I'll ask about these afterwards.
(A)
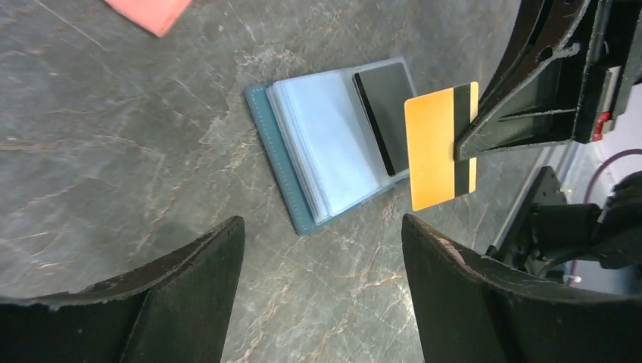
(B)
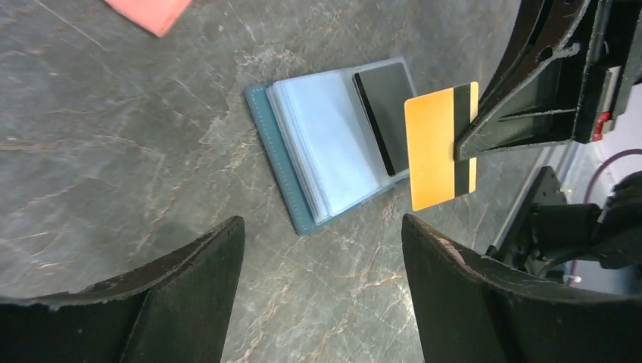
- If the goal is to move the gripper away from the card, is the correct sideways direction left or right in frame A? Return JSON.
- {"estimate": "left"}
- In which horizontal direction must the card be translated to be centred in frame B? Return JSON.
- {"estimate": "left"}
